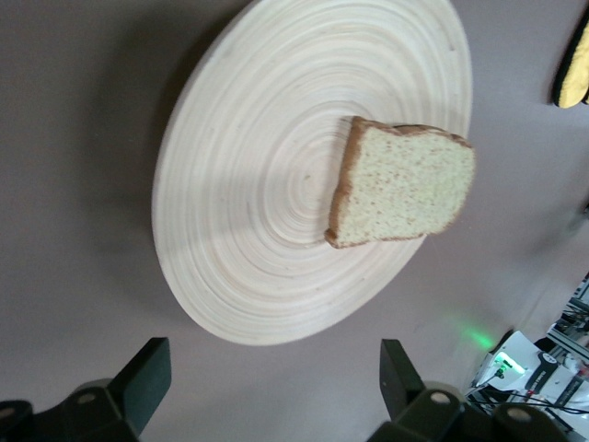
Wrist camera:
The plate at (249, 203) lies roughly 13.2 cm from the fingertips.
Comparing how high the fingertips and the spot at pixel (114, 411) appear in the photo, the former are higher.
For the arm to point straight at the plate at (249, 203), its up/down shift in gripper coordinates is 6.9 cm up.
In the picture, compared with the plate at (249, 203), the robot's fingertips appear lower.
